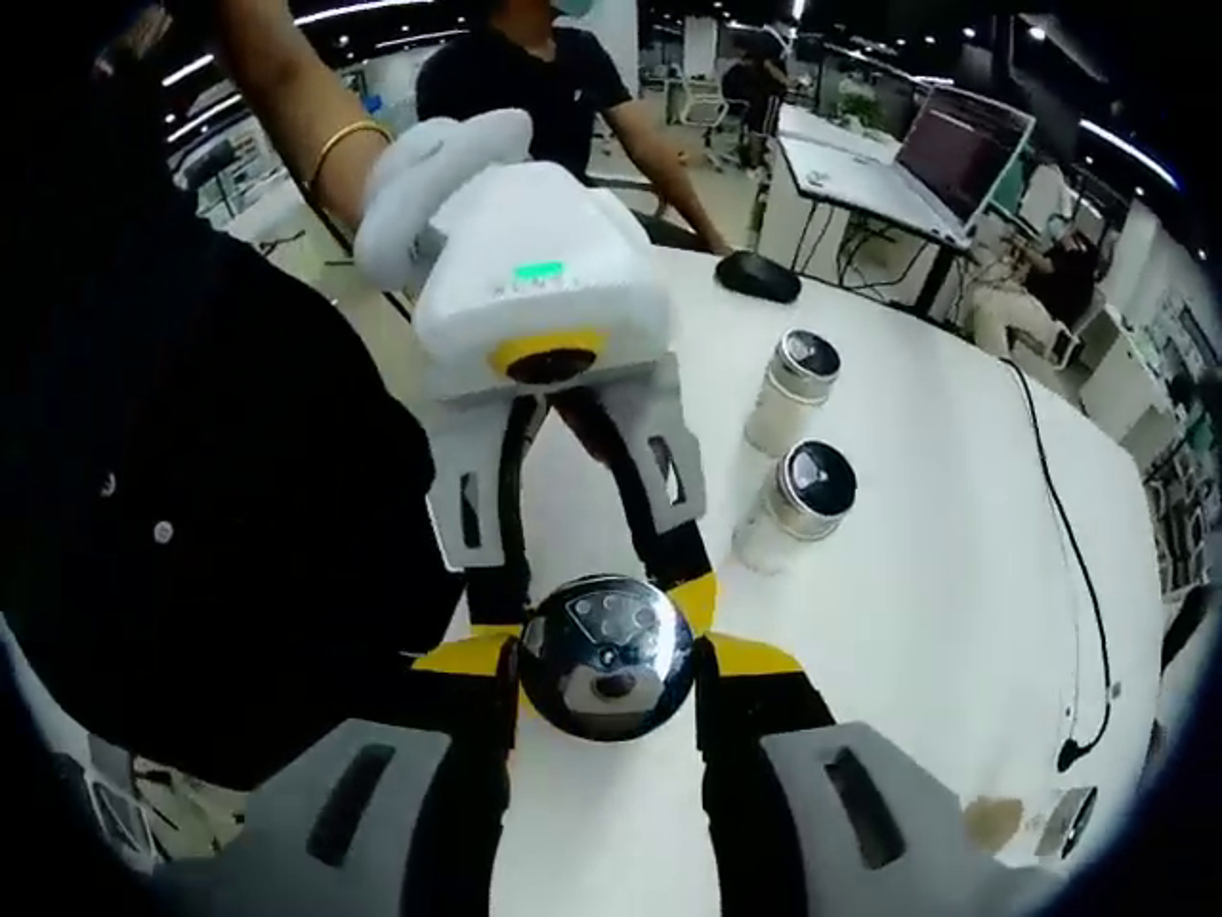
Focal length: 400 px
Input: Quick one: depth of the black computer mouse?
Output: Roughly 39.0 centimetres.
